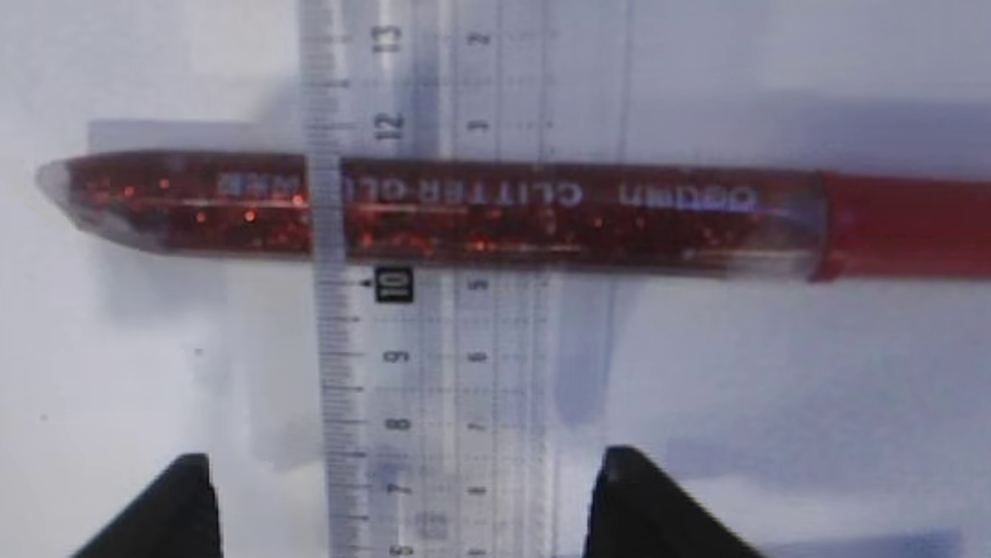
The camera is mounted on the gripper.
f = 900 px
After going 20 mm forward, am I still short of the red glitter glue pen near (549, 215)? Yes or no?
No
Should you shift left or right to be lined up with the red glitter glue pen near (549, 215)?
right
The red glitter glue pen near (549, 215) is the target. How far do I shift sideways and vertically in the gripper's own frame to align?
20 mm right and 34 mm up
